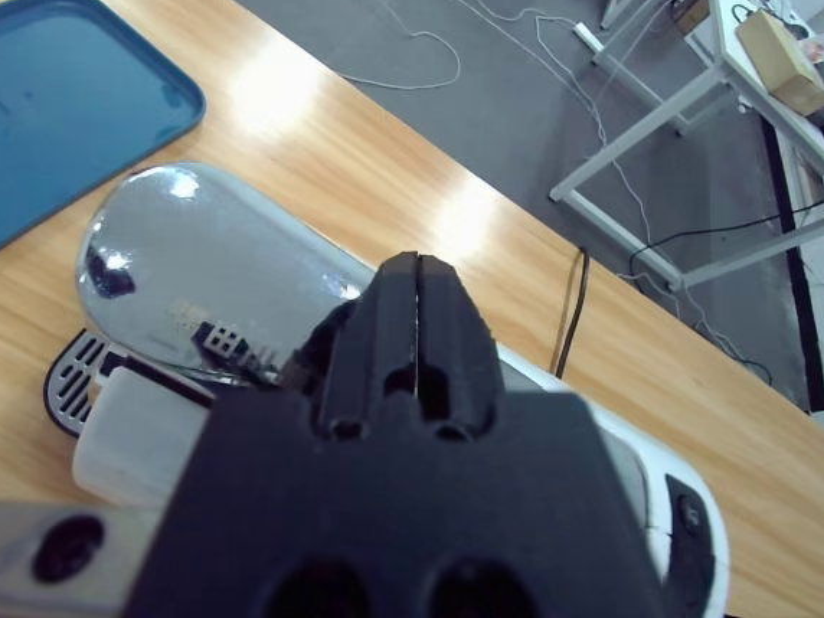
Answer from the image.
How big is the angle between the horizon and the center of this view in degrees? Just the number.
56

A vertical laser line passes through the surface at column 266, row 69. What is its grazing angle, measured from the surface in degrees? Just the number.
90

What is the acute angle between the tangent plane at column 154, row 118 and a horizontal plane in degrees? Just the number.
1

